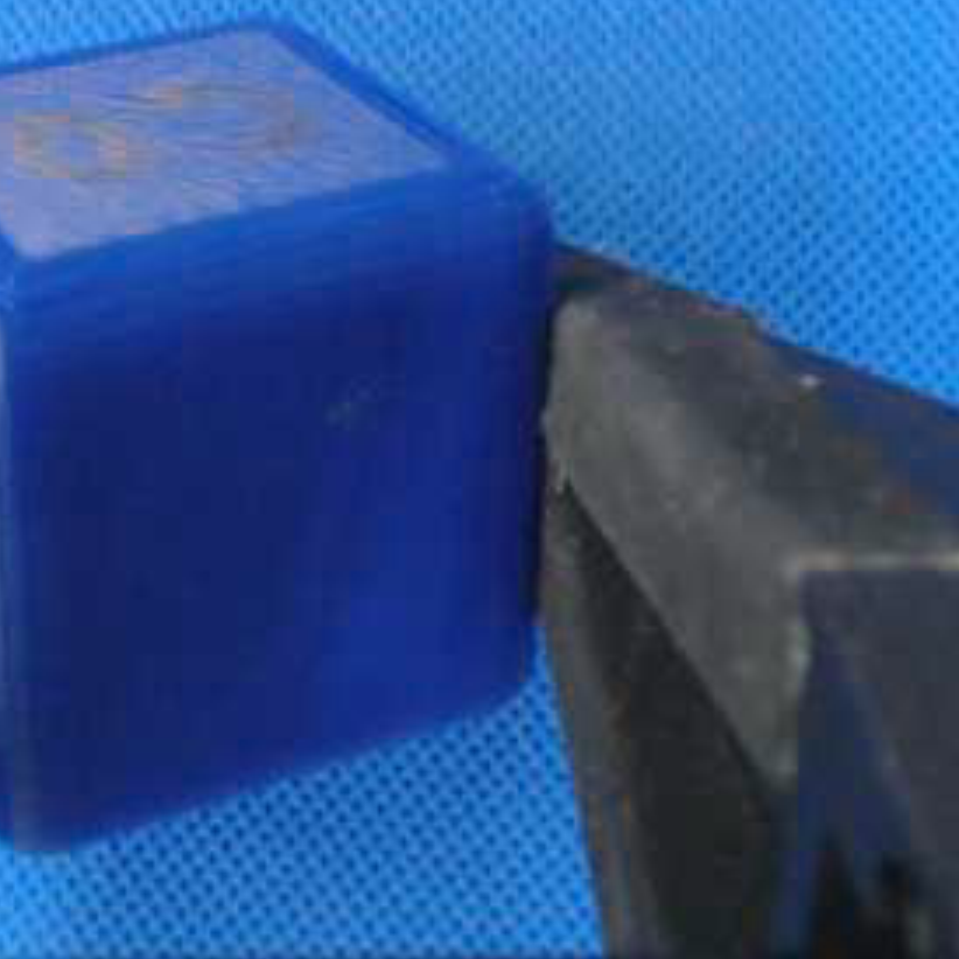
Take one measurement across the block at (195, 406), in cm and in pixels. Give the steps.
Physical size ≈ 4.9 cm
Endpoints: (131, 48), (262, 778)
Apparent size = √((262 - 131)² + (778 - 48)²) = 742 px
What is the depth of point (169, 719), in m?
0.13
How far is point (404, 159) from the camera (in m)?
0.13
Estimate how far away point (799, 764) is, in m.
0.10
